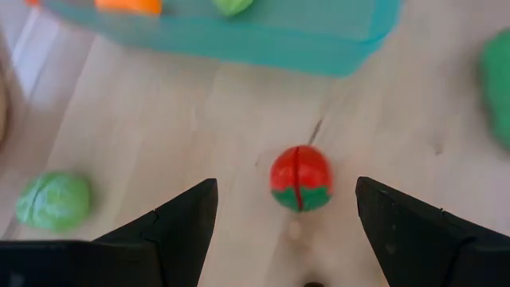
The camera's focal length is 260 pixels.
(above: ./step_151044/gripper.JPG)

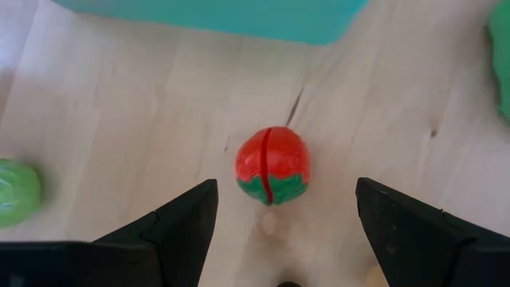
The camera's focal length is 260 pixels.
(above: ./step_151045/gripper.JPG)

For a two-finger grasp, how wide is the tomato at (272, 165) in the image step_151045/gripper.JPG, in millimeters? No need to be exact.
roughly 39 millimetres
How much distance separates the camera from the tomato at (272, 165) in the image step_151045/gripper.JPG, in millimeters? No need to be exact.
roughly 126 millimetres
